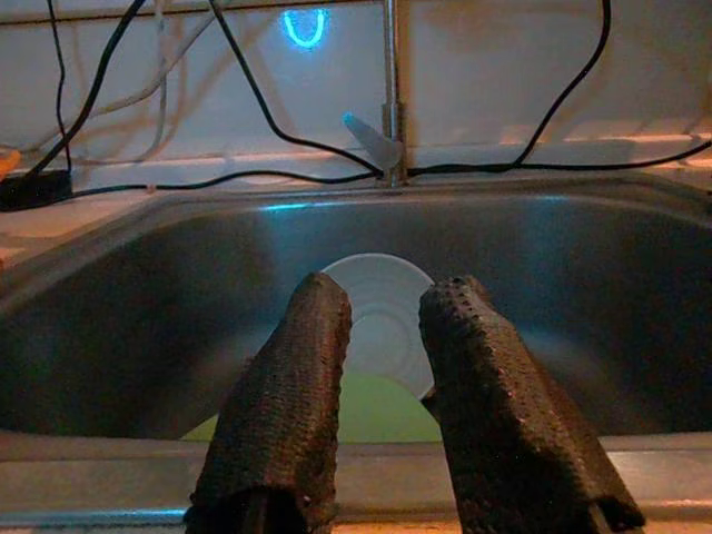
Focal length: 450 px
Q: Determine whether the white bowl at column 378, row 335 is positioned farther from the camera than the spot at pixel column 146, row 476. (Y/N)
A: Y
Q: Please tell me the depth of the spot at pixel column 188, row 255 as seen from the camera. Give it in millimeters.
A: 446
Q: What's the range from the camera to the spot at pixel column 332, row 384, in millimeters?
A: 68
Q: The spot at pixel column 12, row 228: less than 200 millimeters from camera? (Y/N)
A: N
